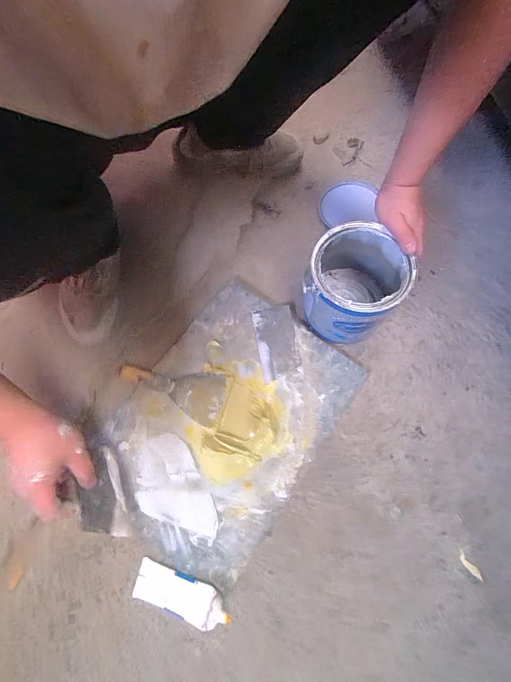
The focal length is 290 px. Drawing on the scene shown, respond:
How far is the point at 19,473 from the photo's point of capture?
33.3cm

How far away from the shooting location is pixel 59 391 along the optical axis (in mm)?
531

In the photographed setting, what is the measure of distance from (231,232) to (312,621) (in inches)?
27.45

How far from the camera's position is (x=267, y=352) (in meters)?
0.546

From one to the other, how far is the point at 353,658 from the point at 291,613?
10.1cm

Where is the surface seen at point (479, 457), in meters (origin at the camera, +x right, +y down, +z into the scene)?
(0.386, 0.201, 0.501)

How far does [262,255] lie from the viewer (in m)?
0.630

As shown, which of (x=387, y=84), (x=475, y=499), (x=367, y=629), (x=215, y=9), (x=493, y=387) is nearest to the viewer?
(x=215, y=9)

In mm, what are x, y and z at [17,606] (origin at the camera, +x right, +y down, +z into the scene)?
(-358, 400, 439)

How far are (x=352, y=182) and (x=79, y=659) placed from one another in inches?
39.26

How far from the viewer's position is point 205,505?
470mm

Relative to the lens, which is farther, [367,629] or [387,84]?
[387,84]

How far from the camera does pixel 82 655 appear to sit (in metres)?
0.423

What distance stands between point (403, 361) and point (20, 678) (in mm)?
775

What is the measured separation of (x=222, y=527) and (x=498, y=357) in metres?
0.586

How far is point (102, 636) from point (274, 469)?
1.126ft

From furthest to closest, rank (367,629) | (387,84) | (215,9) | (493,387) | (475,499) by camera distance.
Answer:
(387,84) → (493,387) → (475,499) → (367,629) → (215,9)

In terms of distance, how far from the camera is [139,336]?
0.559 m

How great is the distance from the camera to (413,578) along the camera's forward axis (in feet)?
1.482

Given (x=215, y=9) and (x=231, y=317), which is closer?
(x=215, y=9)

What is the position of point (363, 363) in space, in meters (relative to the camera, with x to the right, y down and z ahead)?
(0.205, 0.043, 0.553)

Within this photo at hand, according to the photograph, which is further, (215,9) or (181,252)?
(181,252)

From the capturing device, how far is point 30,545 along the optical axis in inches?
18.24
